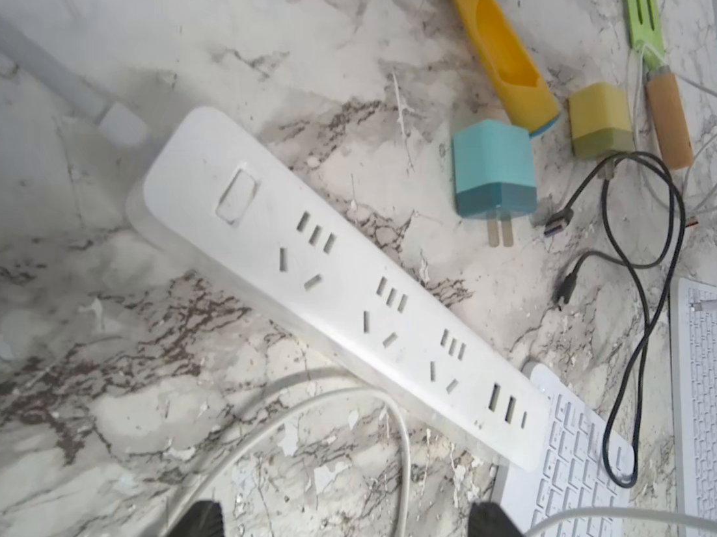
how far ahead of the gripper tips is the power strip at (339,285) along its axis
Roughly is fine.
8 centimetres

